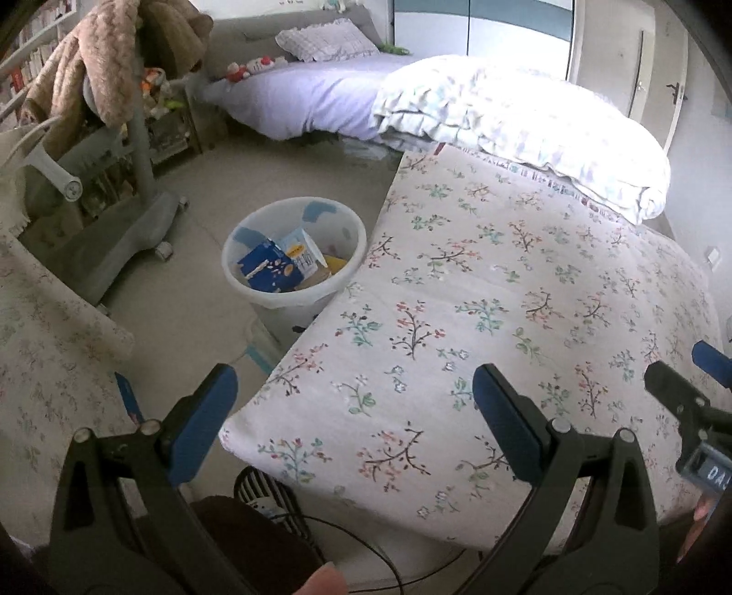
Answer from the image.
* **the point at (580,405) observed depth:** 18.7 centimeters
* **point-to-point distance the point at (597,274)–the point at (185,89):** 178.9 centimeters
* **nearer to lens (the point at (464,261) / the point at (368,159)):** the point at (464,261)
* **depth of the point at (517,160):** 43.8 centimeters
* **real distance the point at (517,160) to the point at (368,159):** 70.3 centimeters
